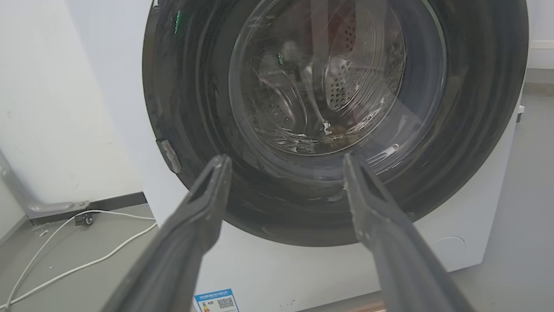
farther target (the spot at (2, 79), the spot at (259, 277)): The spot at (2, 79).
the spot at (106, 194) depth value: 1104 mm.
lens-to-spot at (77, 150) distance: 1007 mm.
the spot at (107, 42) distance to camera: 323 mm.
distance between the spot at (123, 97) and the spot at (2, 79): 837 mm.
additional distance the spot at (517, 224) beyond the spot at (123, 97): 340 mm.
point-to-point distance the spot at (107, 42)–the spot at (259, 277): 440 mm.
